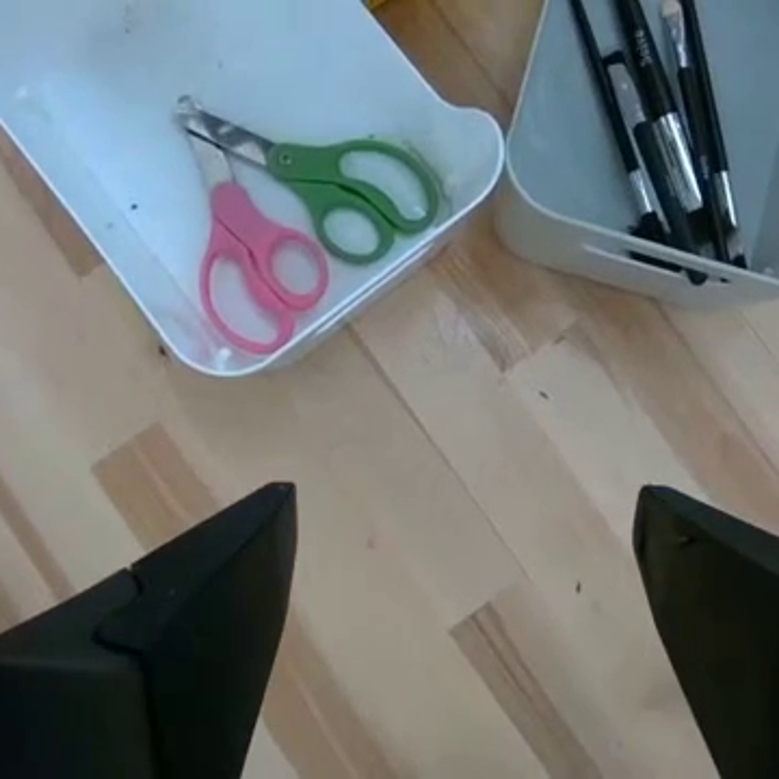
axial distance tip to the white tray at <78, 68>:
258 mm
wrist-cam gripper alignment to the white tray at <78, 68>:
left 160 mm, up 83 mm
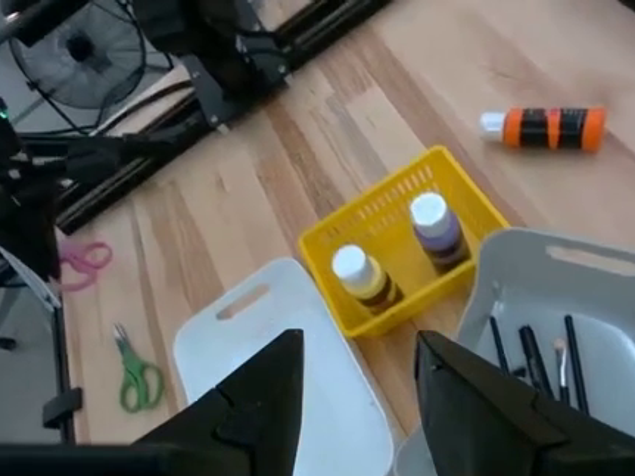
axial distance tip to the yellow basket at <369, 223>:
343 mm
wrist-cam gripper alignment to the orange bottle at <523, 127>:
right 171 mm, up 24 mm
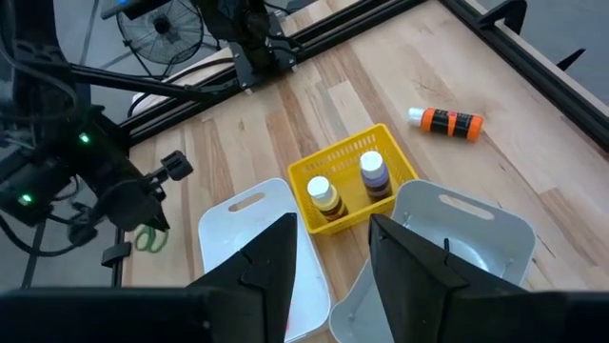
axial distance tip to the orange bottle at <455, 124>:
333 mm
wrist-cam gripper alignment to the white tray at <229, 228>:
left 125 mm, down 187 mm
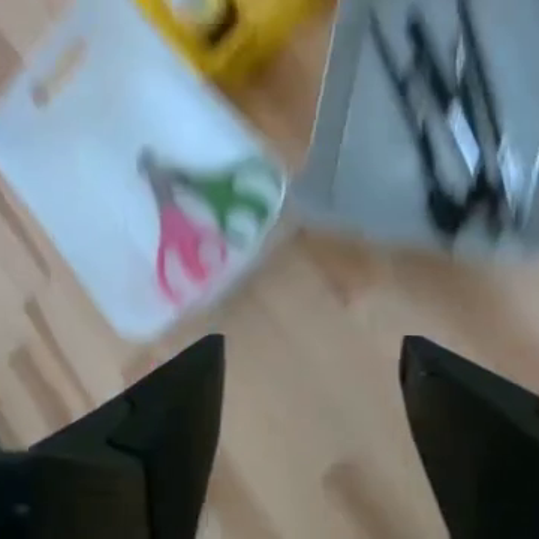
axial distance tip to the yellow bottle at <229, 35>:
251 mm
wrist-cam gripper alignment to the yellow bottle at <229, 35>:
left 36 mm, up 89 mm
